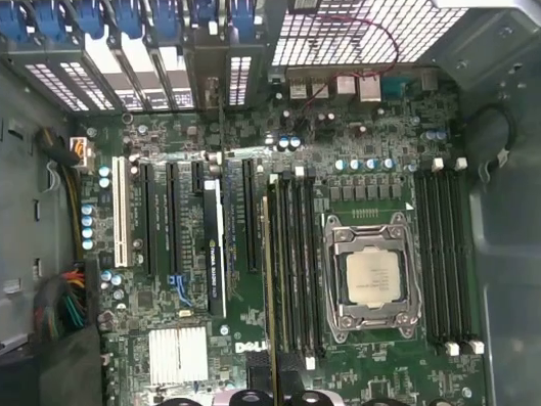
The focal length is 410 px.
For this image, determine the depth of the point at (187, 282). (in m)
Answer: 0.318 metres
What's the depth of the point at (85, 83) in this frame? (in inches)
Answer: 10.3 inches
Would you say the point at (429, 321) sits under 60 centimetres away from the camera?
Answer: yes
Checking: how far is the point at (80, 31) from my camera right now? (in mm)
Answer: 218 millimetres
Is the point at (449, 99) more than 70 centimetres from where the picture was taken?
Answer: no
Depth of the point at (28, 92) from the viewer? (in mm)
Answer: 252 millimetres
